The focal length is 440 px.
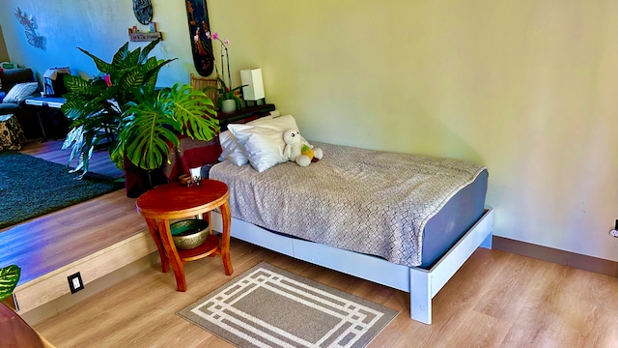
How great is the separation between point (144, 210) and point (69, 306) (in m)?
0.73

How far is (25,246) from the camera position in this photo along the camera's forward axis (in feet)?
9.09

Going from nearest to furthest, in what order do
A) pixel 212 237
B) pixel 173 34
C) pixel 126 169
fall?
pixel 212 237, pixel 126 169, pixel 173 34

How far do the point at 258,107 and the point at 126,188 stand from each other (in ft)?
4.07

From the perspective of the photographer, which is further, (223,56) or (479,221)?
(223,56)

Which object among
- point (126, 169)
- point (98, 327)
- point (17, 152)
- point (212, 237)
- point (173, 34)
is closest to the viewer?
point (98, 327)

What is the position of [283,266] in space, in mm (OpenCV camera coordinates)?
(-161, 579, 2730)

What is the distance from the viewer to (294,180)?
260cm

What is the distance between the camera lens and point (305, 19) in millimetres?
3207

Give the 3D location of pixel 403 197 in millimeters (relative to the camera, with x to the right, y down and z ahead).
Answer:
(478, 120, 2211)

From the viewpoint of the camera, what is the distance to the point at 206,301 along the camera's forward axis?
94.9 inches

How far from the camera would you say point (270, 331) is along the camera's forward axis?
7.00 ft

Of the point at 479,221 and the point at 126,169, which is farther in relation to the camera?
the point at 126,169

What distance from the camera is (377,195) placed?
2268mm

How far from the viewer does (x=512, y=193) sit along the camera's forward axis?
104 inches

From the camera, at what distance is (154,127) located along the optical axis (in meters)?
2.73

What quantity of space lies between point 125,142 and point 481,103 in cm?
221

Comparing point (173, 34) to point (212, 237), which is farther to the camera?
point (173, 34)

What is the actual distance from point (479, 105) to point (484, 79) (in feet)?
0.51

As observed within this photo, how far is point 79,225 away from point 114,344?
1.22 meters

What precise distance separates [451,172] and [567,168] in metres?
0.61

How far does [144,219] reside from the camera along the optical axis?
9.93 ft

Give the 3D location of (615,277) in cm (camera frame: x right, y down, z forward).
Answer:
(168, 57, 238)
